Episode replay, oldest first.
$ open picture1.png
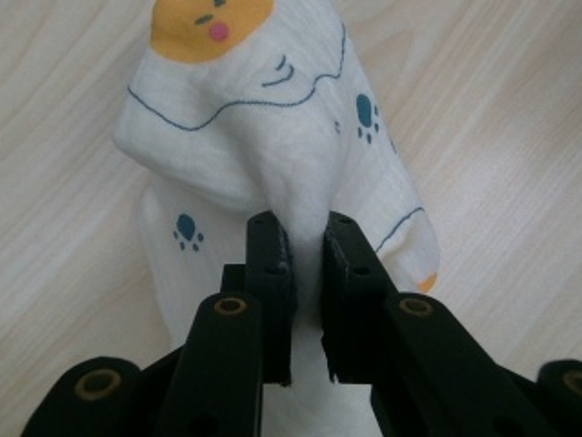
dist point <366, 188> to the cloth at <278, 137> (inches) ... 2.2
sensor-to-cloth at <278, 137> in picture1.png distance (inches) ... 3.6
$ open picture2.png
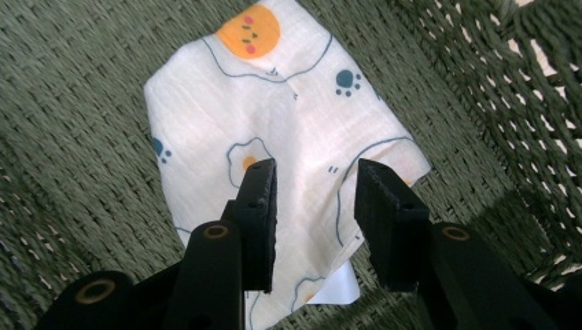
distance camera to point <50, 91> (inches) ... 7.3
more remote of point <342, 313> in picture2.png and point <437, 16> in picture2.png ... point <342, 313> in picture2.png
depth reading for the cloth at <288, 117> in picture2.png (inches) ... 6.5
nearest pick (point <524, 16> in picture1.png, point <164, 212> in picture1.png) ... point <164, 212> in picture1.png
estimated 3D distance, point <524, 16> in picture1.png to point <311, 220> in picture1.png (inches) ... 6.9
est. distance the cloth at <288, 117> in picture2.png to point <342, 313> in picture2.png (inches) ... 5.2
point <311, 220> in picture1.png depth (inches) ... 3.7
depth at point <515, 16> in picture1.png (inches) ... 7.6
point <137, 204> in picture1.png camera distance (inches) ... 6.8
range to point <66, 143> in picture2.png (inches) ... 7.4
